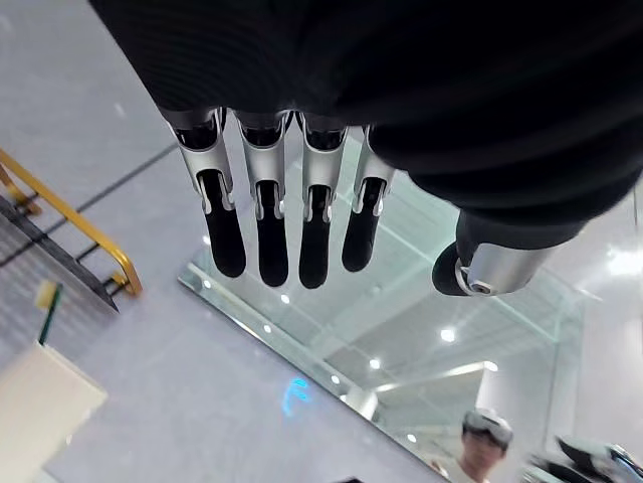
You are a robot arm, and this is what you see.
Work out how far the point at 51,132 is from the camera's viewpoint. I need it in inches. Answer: 23.1 inches
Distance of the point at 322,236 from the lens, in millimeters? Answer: 147 millimeters
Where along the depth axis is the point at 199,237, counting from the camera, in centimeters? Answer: 58.8 centimeters
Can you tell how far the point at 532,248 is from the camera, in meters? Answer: 0.076 meters
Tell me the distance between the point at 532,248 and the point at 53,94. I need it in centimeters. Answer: 89.4 centimeters
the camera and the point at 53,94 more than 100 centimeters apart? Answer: no
